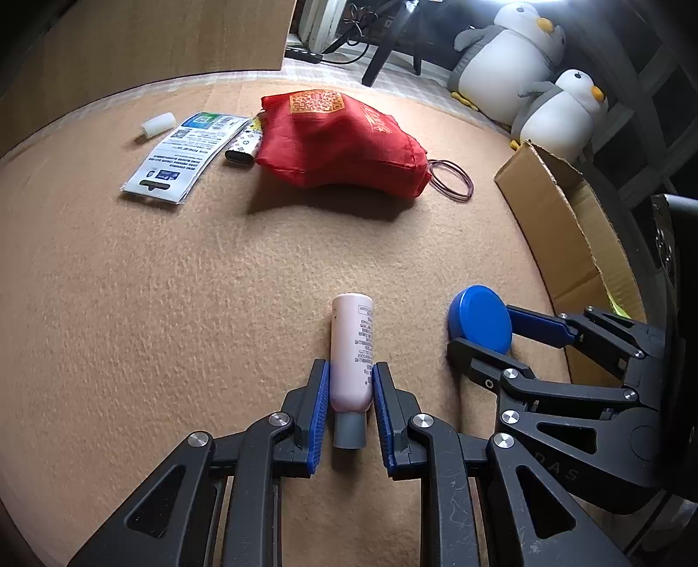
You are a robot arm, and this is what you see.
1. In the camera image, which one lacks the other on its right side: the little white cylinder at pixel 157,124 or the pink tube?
The pink tube.
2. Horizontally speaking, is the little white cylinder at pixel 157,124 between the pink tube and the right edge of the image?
No.
